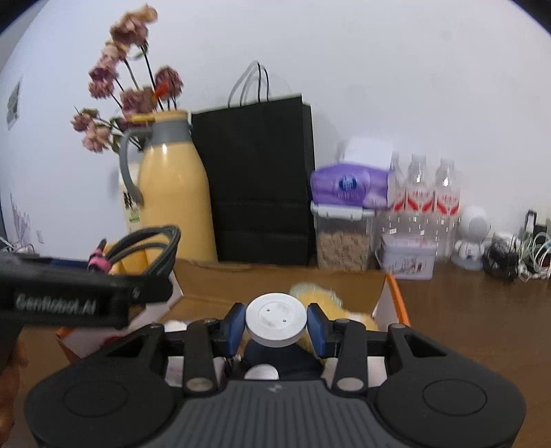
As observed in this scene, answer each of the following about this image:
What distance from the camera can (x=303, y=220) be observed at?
46.8cm

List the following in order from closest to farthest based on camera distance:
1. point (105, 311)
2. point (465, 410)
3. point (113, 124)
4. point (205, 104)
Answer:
point (465, 410) < point (105, 311) < point (113, 124) < point (205, 104)

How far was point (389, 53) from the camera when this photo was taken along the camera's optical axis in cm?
39.4

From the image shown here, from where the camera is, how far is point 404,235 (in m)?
0.46

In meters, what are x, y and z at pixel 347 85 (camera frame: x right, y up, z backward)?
(0.152, 0.349, -0.453)

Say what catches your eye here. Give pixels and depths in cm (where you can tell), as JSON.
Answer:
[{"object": "yellow plush toy", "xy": [320, 293], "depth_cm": 24.8}, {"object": "box", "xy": [276, 279], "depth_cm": 33.9}, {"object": "round white cap", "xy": [276, 315], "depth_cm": 13.8}, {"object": "cable", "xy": [148, 245]}]

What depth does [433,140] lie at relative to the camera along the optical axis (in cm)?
43.8

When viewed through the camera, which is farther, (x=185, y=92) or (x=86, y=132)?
(x=185, y=92)

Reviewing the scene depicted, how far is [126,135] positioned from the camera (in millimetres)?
322

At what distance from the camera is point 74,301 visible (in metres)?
0.07

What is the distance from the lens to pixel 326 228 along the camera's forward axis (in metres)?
0.45

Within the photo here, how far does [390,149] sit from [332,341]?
0.44 meters

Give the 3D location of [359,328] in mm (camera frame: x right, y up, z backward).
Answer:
(31, -30, -90)

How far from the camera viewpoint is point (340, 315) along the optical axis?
0.752 feet

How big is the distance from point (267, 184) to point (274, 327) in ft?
1.24

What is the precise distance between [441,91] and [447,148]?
0.13m

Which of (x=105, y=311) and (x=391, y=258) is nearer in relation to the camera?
(x=105, y=311)

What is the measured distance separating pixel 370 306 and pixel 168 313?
0.29m
